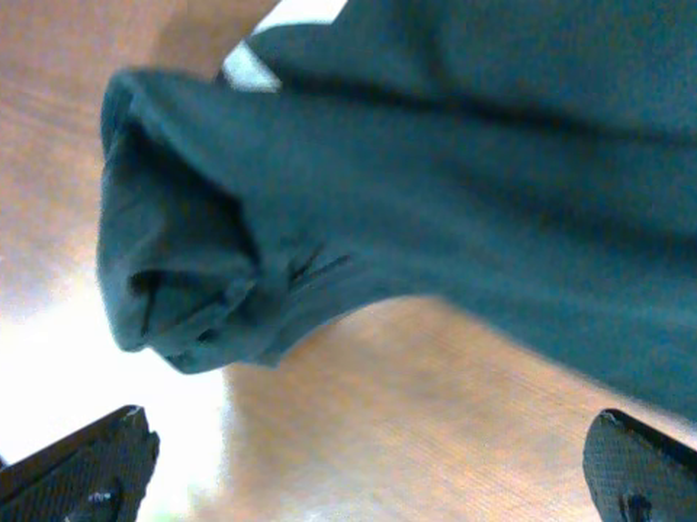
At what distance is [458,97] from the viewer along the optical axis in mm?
158

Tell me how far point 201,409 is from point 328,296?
0.411 ft

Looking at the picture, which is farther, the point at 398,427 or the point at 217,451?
the point at 217,451

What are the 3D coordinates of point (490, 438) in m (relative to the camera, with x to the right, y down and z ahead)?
(0.056, 0.071, 0.184)

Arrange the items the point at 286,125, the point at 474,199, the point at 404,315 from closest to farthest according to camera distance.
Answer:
the point at 474,199 < the point at 286,125 < the point at 404,315

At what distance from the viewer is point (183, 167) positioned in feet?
0.695

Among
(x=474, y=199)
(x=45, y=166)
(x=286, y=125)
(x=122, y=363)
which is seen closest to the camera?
(x=474, y=199)

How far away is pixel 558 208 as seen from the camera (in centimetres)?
14.8

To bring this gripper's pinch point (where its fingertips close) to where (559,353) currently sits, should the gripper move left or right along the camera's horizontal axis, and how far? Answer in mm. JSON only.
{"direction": "right", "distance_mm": 71}

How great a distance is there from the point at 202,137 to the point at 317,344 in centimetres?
10.8

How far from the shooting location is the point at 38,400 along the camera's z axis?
0.400 meters

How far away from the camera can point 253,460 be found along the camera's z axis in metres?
0.261

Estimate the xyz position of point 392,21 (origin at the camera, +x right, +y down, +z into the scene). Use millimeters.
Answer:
(16, -85, 165)

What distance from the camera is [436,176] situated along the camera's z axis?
0.529ft

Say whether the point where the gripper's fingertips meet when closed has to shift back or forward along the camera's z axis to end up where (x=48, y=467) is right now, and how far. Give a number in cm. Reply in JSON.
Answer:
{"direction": "back", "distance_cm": 2.7}

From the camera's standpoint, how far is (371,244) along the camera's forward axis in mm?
187

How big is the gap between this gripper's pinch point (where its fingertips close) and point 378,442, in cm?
12.9

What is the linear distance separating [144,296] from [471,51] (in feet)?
0.516

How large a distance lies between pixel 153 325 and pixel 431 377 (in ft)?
0.398

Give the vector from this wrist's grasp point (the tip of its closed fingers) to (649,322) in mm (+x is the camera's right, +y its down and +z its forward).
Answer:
(90, -15, 47)

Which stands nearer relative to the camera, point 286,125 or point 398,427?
point 286,125

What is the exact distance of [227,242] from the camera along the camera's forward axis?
201 millimetres

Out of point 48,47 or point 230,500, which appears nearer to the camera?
point 230,500

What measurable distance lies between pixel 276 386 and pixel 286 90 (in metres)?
0.146

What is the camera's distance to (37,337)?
39.1cm

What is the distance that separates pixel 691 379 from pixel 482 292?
0.070m

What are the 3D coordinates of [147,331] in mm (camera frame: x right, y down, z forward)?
(-86, 30, 206)
